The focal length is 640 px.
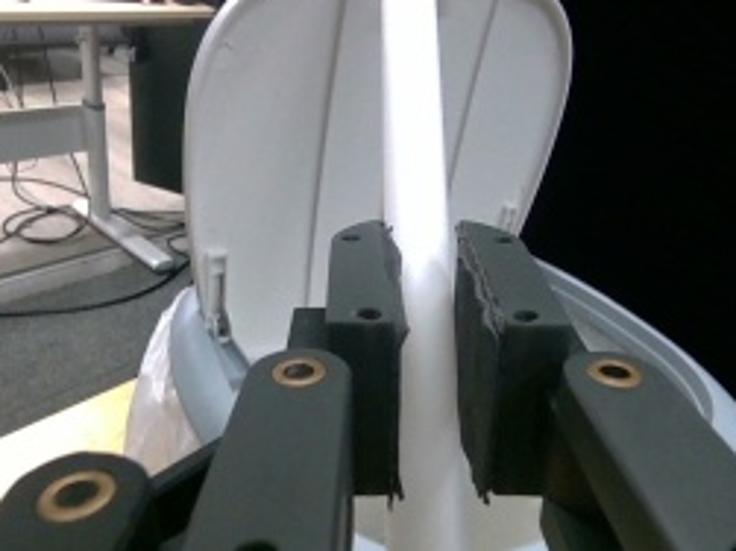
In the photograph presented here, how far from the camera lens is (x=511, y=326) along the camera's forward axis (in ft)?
0.267

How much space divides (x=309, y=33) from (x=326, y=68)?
0.53 inches

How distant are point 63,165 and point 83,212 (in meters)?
0.425

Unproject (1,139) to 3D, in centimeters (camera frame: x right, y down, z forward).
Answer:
(-99.5, -37.1, 173.8)

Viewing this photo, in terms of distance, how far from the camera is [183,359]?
0.209m

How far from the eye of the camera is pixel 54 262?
1.814 metres

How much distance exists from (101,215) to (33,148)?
0.973ft

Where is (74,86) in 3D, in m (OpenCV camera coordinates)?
(-1.354, -0.875, 2.960)

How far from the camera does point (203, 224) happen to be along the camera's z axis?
207 mm

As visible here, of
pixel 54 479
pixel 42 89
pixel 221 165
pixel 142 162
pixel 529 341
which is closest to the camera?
pixel 54 479

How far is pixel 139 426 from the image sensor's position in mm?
218

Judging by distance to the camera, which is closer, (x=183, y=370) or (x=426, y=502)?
(x=426, y=502)

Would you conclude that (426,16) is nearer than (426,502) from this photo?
No

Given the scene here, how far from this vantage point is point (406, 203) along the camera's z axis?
0.125 metres

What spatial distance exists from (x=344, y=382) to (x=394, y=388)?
1.5cm

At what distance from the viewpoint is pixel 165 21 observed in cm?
147.9

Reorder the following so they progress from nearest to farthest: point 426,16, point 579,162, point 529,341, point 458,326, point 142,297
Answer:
point 529,341
point 458,326
point 426,16
point 579,162
point 142,297

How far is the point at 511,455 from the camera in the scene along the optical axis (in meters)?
0.086

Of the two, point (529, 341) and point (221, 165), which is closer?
point (529, 341)

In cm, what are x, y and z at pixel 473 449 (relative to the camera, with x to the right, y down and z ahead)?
(1.6, 2.6, 9.4)

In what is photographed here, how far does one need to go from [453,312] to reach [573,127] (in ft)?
3.445

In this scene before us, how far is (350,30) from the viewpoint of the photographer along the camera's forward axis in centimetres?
20.8
